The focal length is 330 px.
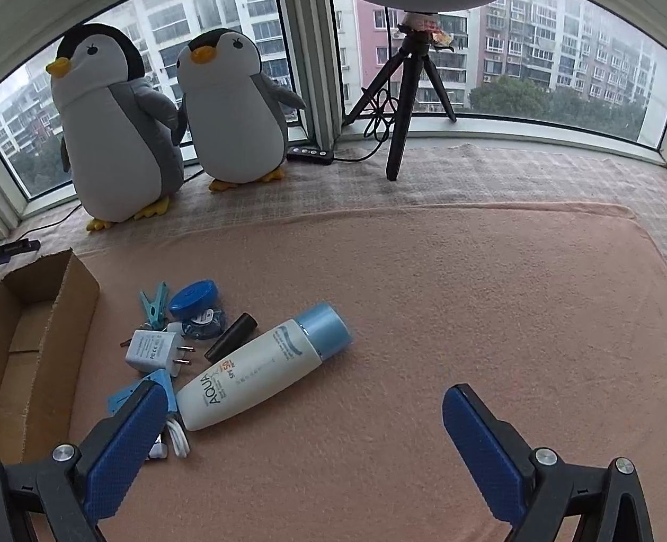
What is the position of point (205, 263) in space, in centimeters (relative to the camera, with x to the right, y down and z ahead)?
(-13.5, -0.9, 32.7)

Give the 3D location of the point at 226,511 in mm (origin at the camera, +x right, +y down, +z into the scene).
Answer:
(-70, 166, 172)

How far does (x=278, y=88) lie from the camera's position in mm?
351

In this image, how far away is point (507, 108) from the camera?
1.546 ft

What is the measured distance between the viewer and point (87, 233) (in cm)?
40.0

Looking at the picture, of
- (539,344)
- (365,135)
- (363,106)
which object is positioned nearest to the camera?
(539,344)

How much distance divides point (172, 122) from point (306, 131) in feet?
0.644

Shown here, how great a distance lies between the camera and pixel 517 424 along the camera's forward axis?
0.199 m

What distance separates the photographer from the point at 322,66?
365mm

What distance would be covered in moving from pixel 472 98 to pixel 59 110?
0.622m

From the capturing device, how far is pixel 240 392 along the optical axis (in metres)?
0.211

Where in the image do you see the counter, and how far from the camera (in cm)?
[461, 303], 27.3 cm

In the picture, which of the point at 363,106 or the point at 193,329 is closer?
the point at 193,329

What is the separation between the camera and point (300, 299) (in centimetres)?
28.8

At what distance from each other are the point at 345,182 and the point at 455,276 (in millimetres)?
188

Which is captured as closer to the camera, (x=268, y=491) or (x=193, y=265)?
(x=268, y=491)

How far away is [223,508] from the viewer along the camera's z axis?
0.569 ft

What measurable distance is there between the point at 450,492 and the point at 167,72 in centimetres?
58.0
